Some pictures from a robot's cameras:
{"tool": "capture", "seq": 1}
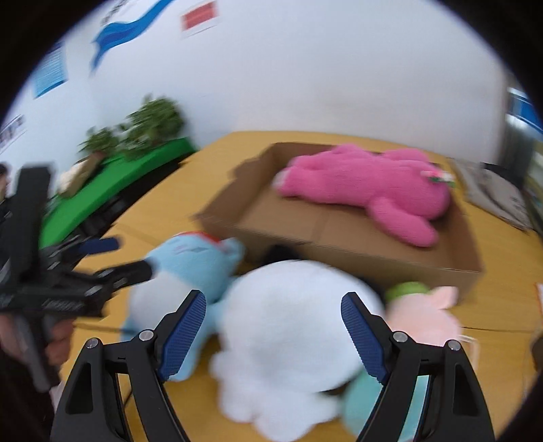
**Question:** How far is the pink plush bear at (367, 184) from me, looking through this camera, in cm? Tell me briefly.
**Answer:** Around 35.3 cm.

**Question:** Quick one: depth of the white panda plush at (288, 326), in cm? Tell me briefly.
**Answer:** Approximately 15.4 cm.

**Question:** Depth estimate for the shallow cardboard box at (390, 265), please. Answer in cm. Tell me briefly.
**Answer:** I'd estimate 22.4 cm.

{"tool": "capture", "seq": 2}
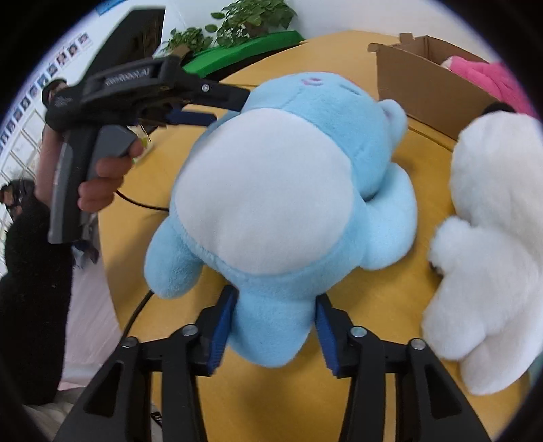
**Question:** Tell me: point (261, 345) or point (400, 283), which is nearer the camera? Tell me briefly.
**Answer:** The nearer one is point (261, 345).

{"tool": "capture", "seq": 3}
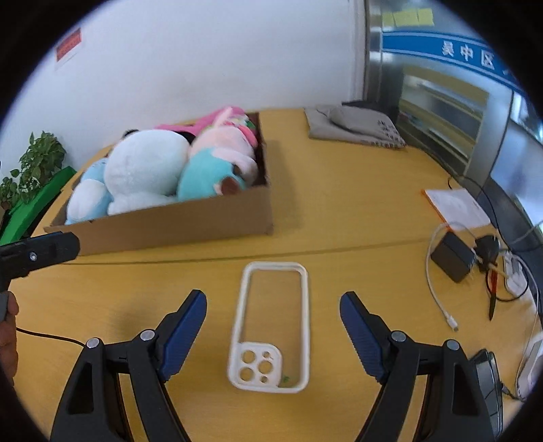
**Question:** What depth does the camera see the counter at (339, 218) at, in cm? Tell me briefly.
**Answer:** Somewhere near 31.9 cm.

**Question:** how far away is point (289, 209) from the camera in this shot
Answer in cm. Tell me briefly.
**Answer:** Around 33.7 cm.

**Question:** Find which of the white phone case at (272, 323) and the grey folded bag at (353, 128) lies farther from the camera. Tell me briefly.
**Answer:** Probably the grey folded bag.

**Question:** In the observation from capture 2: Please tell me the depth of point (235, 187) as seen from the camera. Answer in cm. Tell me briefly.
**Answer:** It's roughly 8.4 cm from the lens.

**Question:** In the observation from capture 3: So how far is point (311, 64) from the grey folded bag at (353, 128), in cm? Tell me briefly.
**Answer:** approx 45.0 cm

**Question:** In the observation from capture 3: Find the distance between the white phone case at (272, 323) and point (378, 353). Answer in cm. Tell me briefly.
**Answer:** 16.1 cm or so.

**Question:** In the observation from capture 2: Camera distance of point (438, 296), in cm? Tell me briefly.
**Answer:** Roughly 9.7 cm from the viewpoint.

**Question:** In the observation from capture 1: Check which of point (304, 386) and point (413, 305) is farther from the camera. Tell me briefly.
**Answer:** That would be point (413, 305).

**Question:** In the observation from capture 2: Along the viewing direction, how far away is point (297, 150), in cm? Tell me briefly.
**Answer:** Approximately 8.7 cm.

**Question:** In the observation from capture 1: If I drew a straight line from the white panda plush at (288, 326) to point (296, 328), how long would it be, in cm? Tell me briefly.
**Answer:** Straight line: 0.6 cm.

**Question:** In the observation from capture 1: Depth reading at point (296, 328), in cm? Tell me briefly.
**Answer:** I'd say 15.2 cm.

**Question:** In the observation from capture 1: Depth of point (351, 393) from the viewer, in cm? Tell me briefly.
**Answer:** Depth: 15.0 cm.

